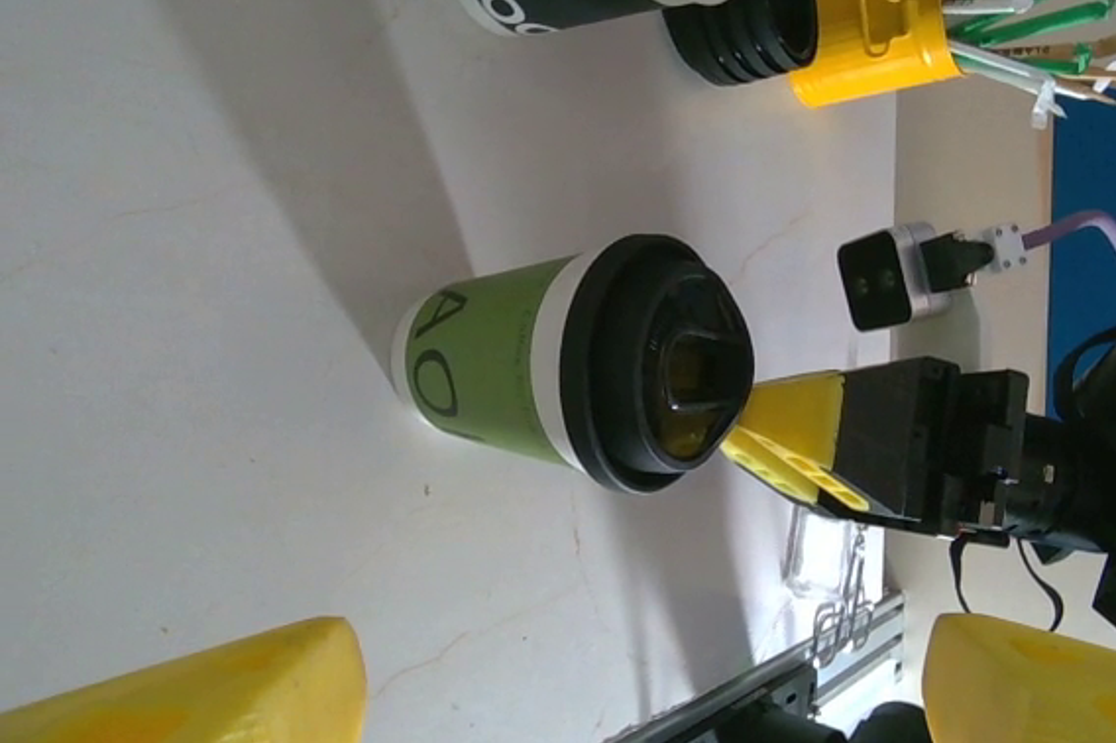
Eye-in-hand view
Query: Not the length, the width: how wide is the cup at (604, 364)?
Result: 0.076 meters
Query: How long do you think the cup at (604, 364) is?
Result: Around 0.128 meters, longest side.
Query: how far away is the cup at (604, 364) from the camera in this shot
Result: Somewhere near 0.235 meters.
